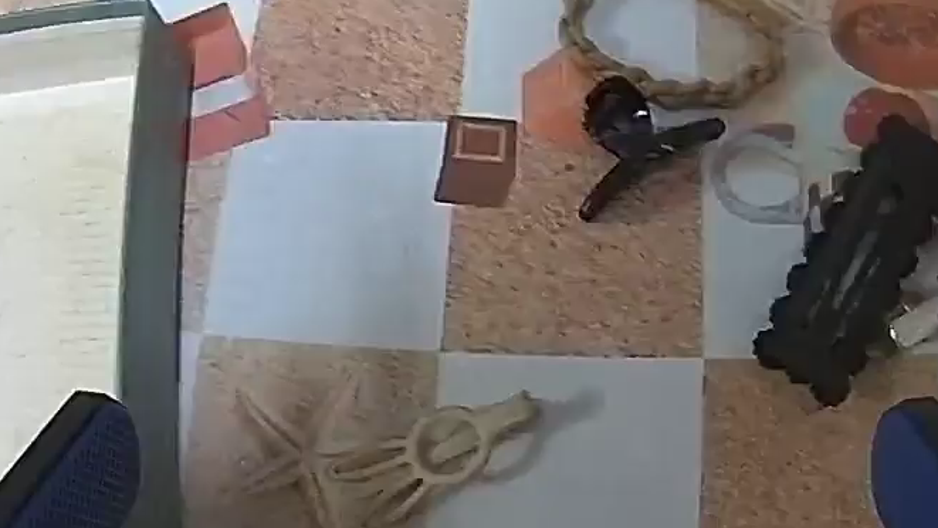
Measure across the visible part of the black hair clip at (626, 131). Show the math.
Real span ≈ 2.5 cm
Edges: (596, 85), (651, 168)
Span in the image = √((651 - 596)² + (168 - 85)²) = 100 px
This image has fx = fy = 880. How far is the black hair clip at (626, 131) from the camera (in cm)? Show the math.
Depth = focal length × real span / span in the image = 880 × 2.5 / 100 = 22.0 cm
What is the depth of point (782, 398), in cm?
20.8
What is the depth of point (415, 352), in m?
0.222
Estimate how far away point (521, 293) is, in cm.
22.5
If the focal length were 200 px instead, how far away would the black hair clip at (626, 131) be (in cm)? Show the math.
Depth = focal length × real span / span in the image = 200 × 2.5 / 100 = 5.0 cm
